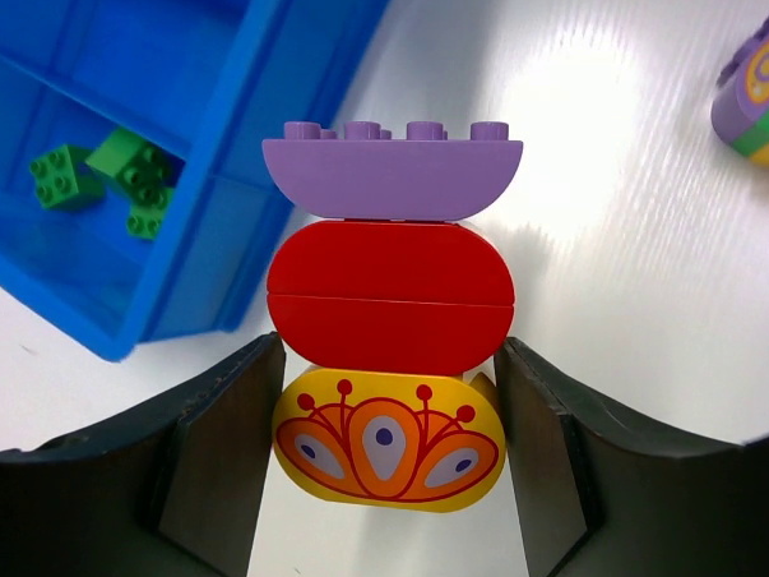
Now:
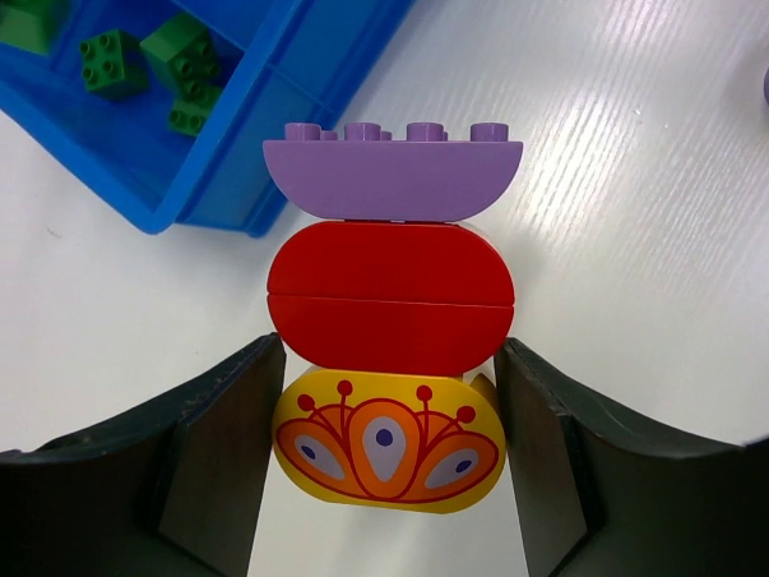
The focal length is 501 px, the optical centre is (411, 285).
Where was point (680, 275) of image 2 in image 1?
[661, 319]
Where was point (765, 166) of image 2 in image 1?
[728, 199]
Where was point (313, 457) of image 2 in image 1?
moved
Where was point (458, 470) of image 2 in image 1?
moved
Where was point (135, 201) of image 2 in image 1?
[95, 330]
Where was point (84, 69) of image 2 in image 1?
[37, 188]
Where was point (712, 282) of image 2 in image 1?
[694, 323]
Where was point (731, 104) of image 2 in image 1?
[683, 141]
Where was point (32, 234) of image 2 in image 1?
[7, 354]
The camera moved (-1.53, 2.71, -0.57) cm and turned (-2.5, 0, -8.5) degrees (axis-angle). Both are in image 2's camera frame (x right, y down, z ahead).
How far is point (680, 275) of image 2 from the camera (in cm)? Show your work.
In image 1: (661, 319)
Lens distortion: small
Corrected for the turn = (661, 319) rotated by (2.5, 0, 8.5) degrees = (654, 334)
Parallax in y = 334 - 275 = 59 px
Pixels from centre = 334 - 285 = 49 px
Depth = (focal length × move down - pixels from centre × move ahead) / parallax = (501 × 2.71 - 49 × (-0.57)) / 59 = (1357.71 - (-27.93)) / 59 = 1385.64 / 59 = 23.5 cm
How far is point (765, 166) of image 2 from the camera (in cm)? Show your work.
In image 1: (728, 199)
Lens distortion: small
Corrected for the turn = (728, 199) rotated by (2.5, 0, 8.5) degrees = (741, 225)
Parallax in y = 225 - 166 = 59 px
Pixels from centre = 225 - 285 = -60 px
Depth = (focal length × move down - pixels from centre × move ahead) / parallax = (501 × 2.71 - (-60) × (-0.57)) / 59 = (1357.71 - 34.2) / 59 = 1323.51 / 59 = 22.4 cm
